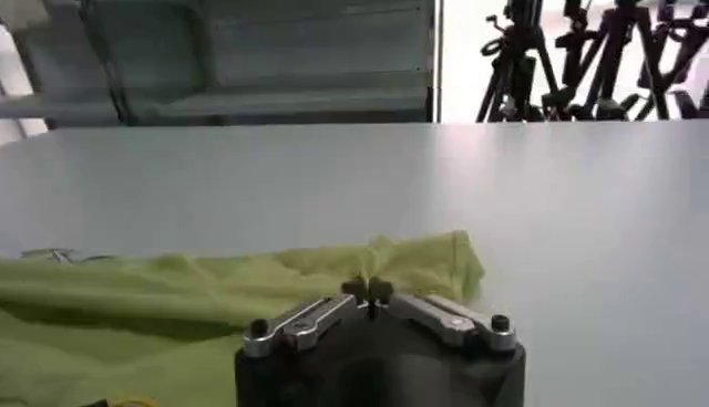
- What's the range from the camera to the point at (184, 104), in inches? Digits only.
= 48.7
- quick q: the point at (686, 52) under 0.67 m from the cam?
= no
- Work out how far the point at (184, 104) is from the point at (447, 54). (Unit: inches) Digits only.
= 36.5
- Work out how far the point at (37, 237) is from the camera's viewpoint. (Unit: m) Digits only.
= 0.359
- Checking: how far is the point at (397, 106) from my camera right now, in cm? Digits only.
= 103.3
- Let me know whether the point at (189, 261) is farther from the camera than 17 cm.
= yes
